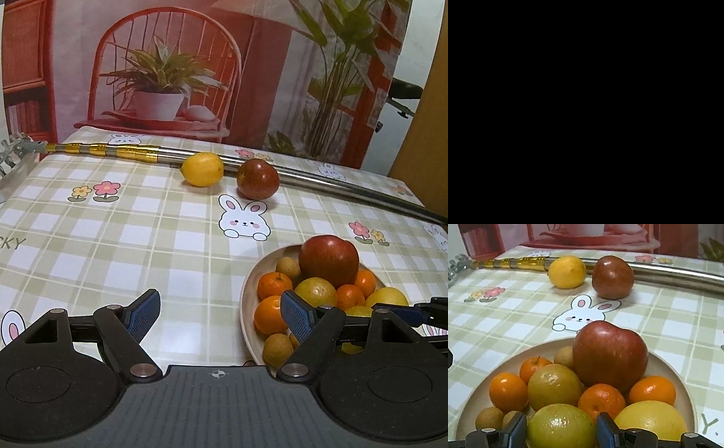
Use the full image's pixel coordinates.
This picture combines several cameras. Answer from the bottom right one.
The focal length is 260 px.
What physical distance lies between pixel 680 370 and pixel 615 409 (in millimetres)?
105

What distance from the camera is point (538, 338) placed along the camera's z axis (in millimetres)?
328

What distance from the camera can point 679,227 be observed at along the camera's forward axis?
650mm

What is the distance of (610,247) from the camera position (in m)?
0.762

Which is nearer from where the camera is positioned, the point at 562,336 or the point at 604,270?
the point at 562,336

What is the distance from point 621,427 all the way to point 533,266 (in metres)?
0.432

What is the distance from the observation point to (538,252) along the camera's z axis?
642 millimetres

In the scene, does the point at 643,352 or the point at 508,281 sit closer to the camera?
the point at 643,352

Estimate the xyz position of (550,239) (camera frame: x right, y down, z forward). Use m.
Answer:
(-0.113, -0.323, 0.816)

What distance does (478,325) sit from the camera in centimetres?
37.8

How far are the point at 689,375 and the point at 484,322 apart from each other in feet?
0.982

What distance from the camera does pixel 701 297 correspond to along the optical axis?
359 mm

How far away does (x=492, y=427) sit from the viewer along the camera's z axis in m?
0.196

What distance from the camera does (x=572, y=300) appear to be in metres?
0.396

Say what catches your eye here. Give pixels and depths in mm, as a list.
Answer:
- big red apple [609,355]: 204 mm
- green-yellow citrus fruit [561,436]: 130 mm
- beige plate [679,384]: 203 mm

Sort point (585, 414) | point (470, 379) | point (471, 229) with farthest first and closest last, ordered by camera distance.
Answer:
point (471, 229)
point (470, 379)
point (585, 414)

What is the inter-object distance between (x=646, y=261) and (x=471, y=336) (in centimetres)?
34.7

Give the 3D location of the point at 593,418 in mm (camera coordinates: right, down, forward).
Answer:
(6, 59, 183)
